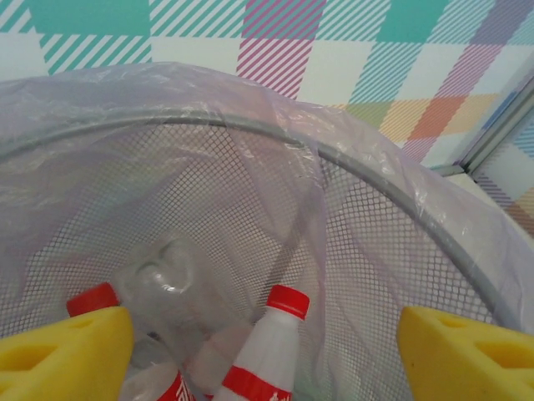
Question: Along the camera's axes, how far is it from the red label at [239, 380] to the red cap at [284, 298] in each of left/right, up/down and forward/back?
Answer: 0.030 meters to the right, 0.044 meters up, 0.029 meters forward

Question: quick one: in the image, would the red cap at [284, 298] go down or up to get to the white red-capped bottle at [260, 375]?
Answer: down

